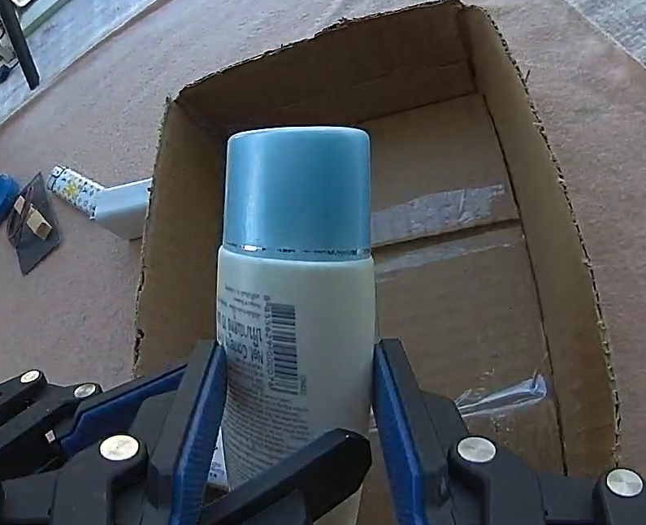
For the log: distance between the surface at (616, 195) and the surface at (182, 479)? In millimeters, please. Leave out the unit.
=> 223
What distance separates the surface at (392, 232) from the camera? In millimeters, please. Leave out the unit.
=> 240
Estimate depth: the surface at (241, 318). In millimeters, please. Leave out the unit.
=> 115
How far is the surface at (392, 232) located from the surface at (241, 318)? In millimeters, please. Leave out the unit.
=> 138
